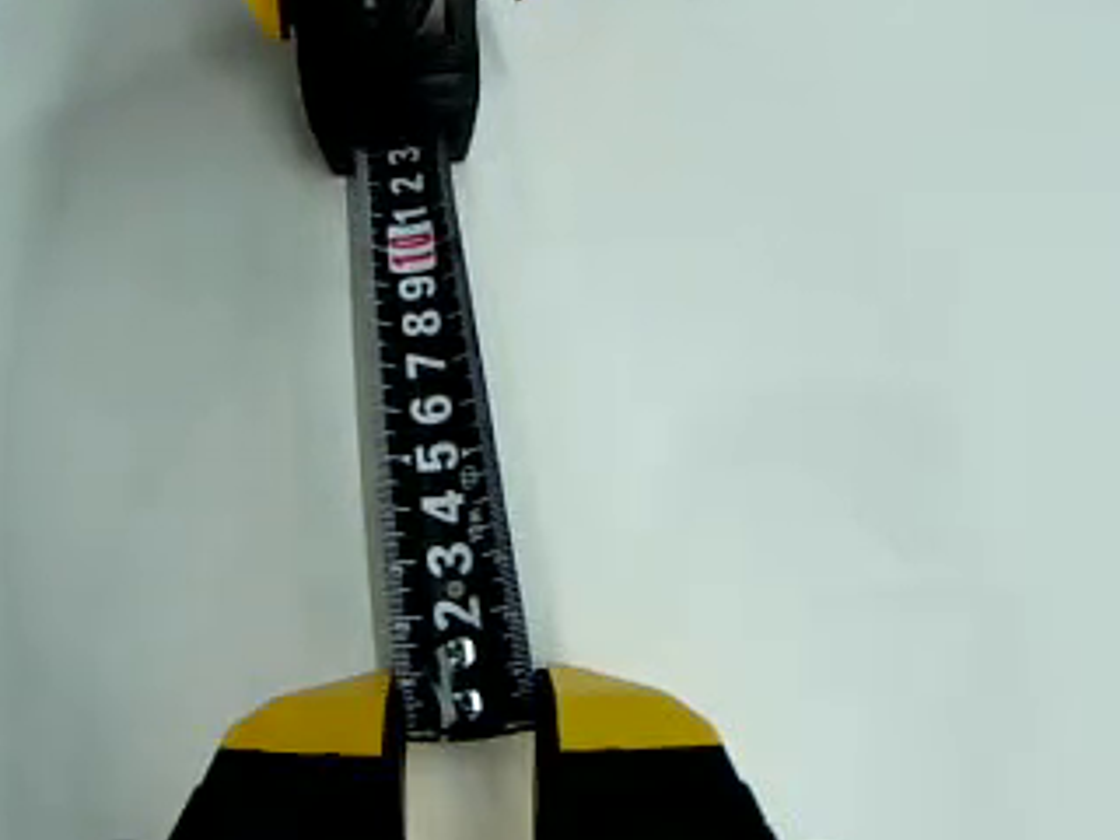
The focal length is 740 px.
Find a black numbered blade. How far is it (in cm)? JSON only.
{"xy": [460, 663], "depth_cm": 11.6}
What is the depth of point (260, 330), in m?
0.165
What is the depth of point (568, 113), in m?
0.198
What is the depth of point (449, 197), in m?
0.167
